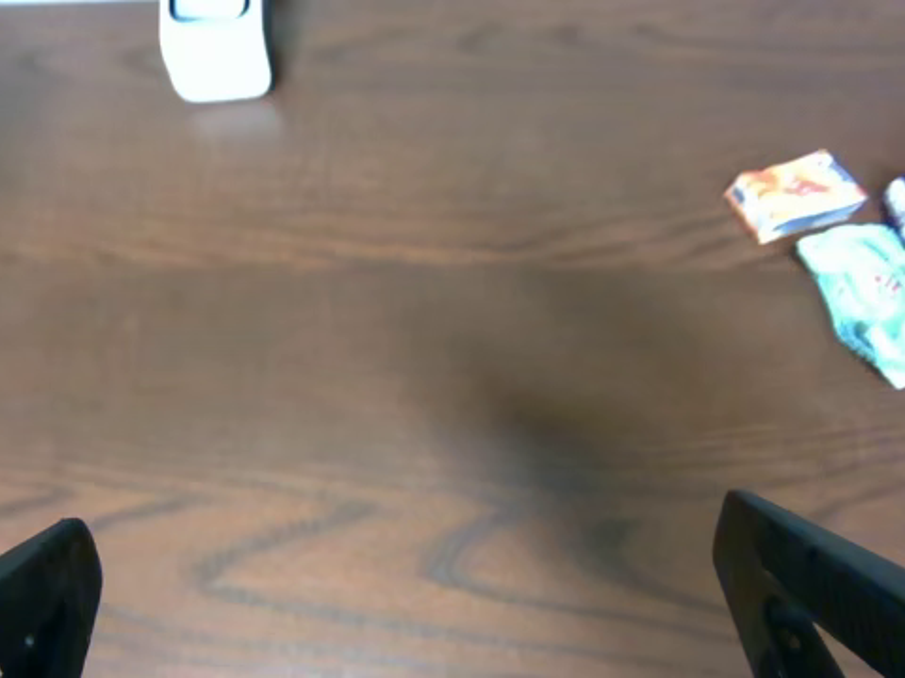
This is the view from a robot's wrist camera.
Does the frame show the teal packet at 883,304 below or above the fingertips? The teal packet at 883,304 appears above the fingertips in the frame.
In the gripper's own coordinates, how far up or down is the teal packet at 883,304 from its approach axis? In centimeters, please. Go 6.9 centimeters down.
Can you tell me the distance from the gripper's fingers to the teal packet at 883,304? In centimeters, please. The teal packet at 883,304 is 42.5 centimeters away.
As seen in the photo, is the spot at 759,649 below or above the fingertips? The spot at 759,649 appears below the fingertips in the photo.
